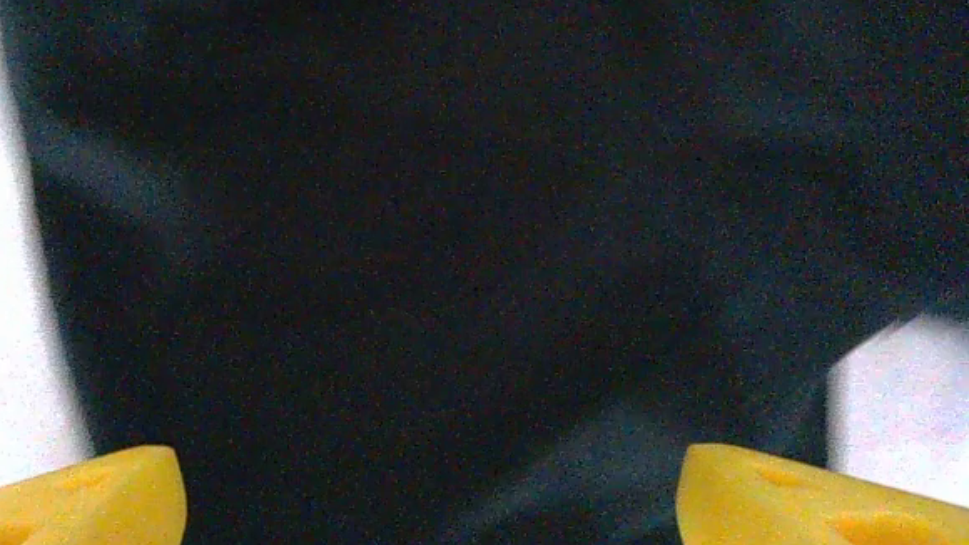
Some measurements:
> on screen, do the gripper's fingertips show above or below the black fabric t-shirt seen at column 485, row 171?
The gripper's fingertips appear below the black fabric t-shirt seen at column 485, row 171 in the photo.
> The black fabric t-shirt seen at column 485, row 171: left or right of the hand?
I'm going with right.
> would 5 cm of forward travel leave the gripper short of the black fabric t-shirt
yes
